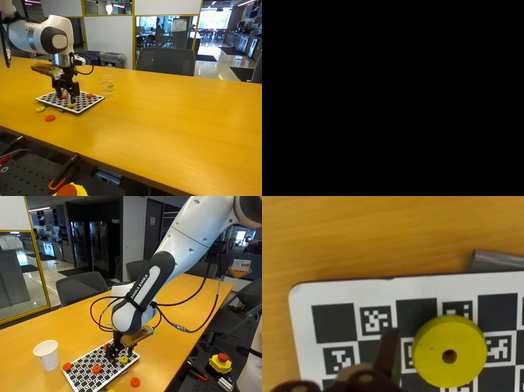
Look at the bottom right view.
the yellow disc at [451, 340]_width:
4 centimeters
